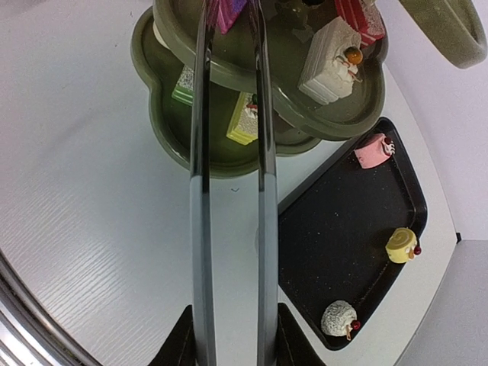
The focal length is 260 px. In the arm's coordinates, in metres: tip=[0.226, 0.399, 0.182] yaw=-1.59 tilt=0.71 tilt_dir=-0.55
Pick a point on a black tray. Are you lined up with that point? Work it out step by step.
Black tray: pixel (339, 219)
Going straight down, the gripper lands at: (236, 317)
Offset right in the image ~ 0.239 m
Offset up in the image ~ 0.035 m
Image right, in the arm's axes = (cos(yaw), sin(yaw)) = (cos(-1.59), sin(-1.59)) = (-0.019, -1.000)
Image up, in the arm's axes = (-sin(yaw), cos(yaw)) = (1.000, -0.019)
Move = offset right * image right + offset up * image up = 0.239 * (-0.019, -1.000) + 0.035 * (1.000, -0.019) = (0.030, -0.240) m
Goal = tip + move = (0.226, 0.399) + (0.030, -0.240) = (0.256, 0.159) m
Distance to move = sqrt(0.030**2 + (-0.240)**2) = 0.242 m
Lined up (within 0.02 m)? 0.242 >= 0.02, so no
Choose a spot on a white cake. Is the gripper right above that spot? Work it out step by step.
White cake: pixel (325, 79)
Going straight down, the gripper lands at: (236, 317)
Offset right in the image ~ 0.078 m
Offset up in the image ~ 0.132 m
Image right, in the arm's axes = (cos(yaw), sin(yaw)) = (cos(-1.59), sin(-1.59)) = (-0.019, -1.000)
Image up, in the arm's axes = (-sin(yaw), cos(yaw)) = (1.000, -0.019)
Move = offset right * image right + offset up * image up = 0.078 * (-0.019, -1.000) + 0.132 * (1.000, -0.019) = (0.131, -0.081) m
Goal = tip + move = (0.226, 0.399) + (0.131, -0.081) = (0.357, 0.318) m
Distance to move = sqrt(0.131**2 + (-0.081)**2) = 0.154 m
Lined up (within 0.02 m)? 0.154 >= 0.02, so no
